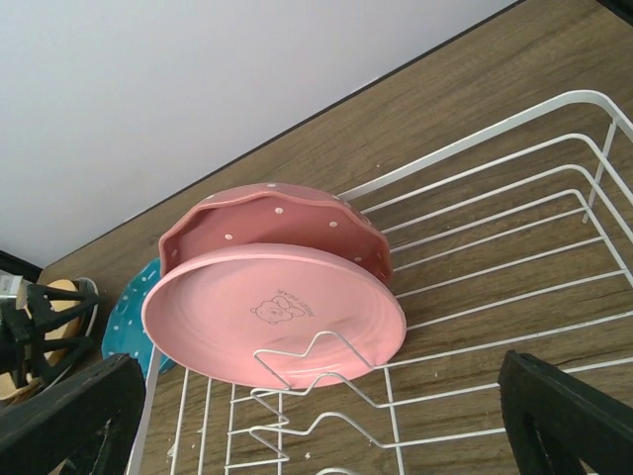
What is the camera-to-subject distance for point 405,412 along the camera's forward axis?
325mm

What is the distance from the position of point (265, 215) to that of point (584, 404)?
0.243 meters

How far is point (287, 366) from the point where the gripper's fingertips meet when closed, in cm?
27.6

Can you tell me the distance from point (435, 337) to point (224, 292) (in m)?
0.190

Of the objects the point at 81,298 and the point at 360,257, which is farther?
the point at 81,298

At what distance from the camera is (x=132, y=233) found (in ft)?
2.438

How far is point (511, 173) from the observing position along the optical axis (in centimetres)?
38.9

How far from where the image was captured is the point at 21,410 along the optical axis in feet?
0.213

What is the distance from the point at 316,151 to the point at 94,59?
13.63 inches

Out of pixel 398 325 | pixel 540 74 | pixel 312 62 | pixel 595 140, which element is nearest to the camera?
pixel 398 325

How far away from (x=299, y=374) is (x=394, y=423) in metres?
0.094

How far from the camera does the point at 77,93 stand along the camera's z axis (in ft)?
1.932

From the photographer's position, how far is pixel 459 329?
337 mm

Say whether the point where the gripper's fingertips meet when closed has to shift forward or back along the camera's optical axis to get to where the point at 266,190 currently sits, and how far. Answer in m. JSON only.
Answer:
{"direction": "forward", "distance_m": 0.163}

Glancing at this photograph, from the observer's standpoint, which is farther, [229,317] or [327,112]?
[327,112]

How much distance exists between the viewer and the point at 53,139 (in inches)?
25.46

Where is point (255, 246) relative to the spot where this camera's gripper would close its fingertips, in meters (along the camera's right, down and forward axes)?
(-0.037, -0.029, 0.139)

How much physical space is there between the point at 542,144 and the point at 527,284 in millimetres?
116

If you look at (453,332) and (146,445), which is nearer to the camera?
(453,332)

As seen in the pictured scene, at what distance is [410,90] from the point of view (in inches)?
21.15

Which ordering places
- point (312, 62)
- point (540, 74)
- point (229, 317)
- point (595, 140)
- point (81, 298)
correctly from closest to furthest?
point (229, 317) → point (595, 140) → point (540, 74) → point (81, 298) → point (312, 62)

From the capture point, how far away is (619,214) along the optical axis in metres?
0.318

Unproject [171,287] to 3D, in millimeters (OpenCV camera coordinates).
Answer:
(-103, 36, 278)

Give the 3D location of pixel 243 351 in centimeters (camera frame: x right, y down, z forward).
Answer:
(-6.3, 10.2, 34.6)

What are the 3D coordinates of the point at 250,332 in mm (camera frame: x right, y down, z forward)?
(-55, 81, 331)

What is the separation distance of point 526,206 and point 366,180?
0.191m

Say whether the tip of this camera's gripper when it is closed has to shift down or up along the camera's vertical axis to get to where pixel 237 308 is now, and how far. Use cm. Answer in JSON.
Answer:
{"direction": "down", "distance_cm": 2.2}
